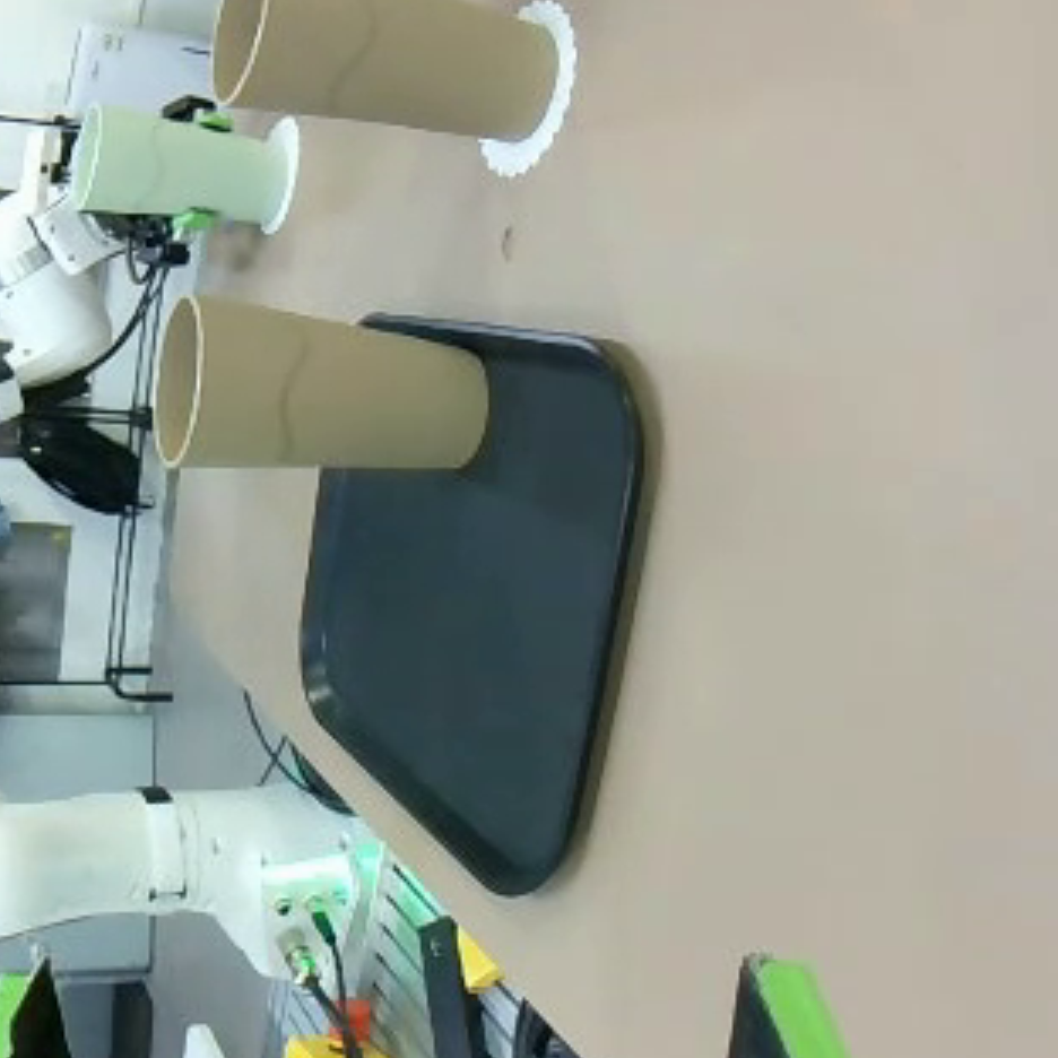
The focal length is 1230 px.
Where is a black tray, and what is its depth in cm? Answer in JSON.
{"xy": [462, 601], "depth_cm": 64.5}
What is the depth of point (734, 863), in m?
0.45
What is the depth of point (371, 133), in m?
0.77
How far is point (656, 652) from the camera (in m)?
0.50
